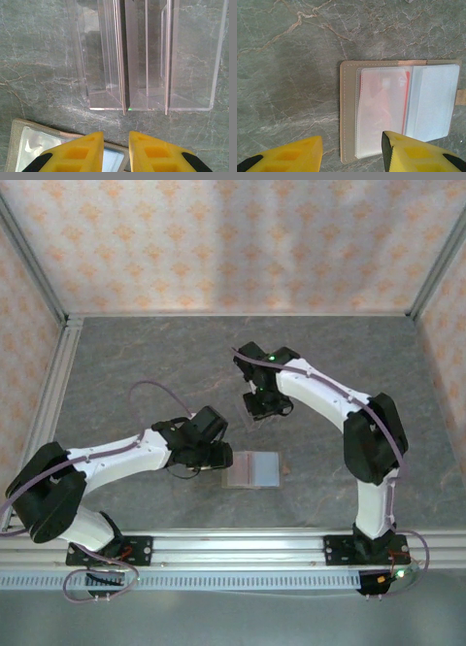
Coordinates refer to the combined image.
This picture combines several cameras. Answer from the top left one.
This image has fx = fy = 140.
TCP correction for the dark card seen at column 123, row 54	0.4 cm right, 5.0 cm up
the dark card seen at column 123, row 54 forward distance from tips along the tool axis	2.5 cm
